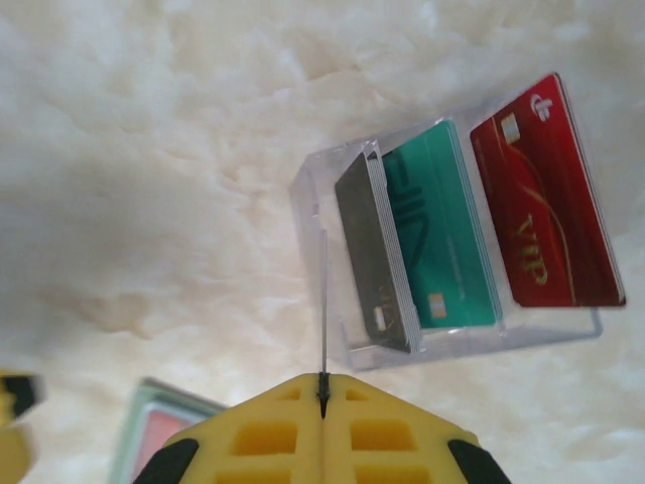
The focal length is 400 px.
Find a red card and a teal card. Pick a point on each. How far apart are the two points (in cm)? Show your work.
Red card: at (556, 251), depth ≈ 15.7 cm
Teal card: at (428, 189), depth ≈ 17.6 cm
Difference across the image ≈ 5.4 cm
Depth difference = 17.6 - 15.7 = 1.9 cm
Distance = √(difference across the image² + depth difference²) = √(5.4² + 1.9²) = 5.7 cm
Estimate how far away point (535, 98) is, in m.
0.15
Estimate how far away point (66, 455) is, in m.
0.24
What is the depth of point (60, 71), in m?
0.26
